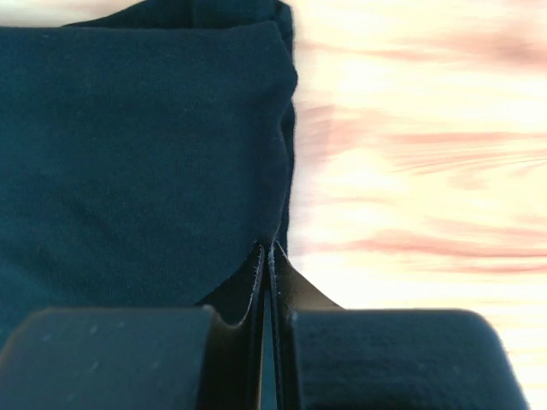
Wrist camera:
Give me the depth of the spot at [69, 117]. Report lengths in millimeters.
141 mm.

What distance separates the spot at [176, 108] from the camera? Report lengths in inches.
5.7 in.

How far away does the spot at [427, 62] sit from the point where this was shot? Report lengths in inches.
6.2 in.

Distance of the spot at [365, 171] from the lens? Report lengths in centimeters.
17.0 cm.

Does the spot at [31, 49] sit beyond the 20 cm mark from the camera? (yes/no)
No.

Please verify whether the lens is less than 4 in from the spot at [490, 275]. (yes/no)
No.

